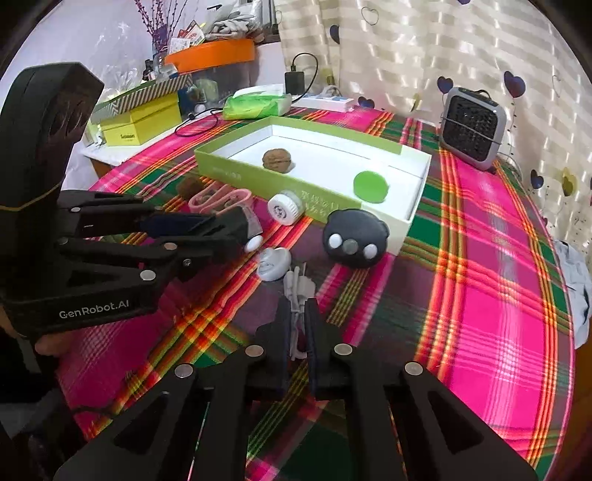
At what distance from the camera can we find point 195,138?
0.367 meters

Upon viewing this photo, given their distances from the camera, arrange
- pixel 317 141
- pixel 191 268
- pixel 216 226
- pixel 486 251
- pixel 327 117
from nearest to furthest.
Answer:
1. pixel 191 268
2. pixel 216 226
3. pixel 486 251
4. pixel 317 141
5. pixel 327 117

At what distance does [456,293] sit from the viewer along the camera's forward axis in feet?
0.456

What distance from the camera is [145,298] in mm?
78

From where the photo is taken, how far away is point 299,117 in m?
0.409

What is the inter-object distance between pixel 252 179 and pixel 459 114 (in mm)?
364

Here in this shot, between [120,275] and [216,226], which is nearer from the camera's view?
[120,275]

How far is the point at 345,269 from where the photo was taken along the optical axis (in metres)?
0.161

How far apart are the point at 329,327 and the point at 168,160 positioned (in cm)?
35.9

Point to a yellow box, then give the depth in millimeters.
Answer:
[140, 122], 377 millimeters

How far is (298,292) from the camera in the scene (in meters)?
0.130

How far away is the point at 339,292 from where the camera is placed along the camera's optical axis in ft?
0.485

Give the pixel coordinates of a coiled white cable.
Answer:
(297,285)

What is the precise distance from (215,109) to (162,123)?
0.141m

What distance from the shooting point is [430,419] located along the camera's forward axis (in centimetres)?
4.1

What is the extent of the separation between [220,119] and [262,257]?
440mm

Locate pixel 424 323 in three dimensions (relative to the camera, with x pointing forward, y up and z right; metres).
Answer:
(0.128, -0.050, 0.086)

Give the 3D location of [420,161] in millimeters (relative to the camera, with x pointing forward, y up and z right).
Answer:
(228, 104, 150)
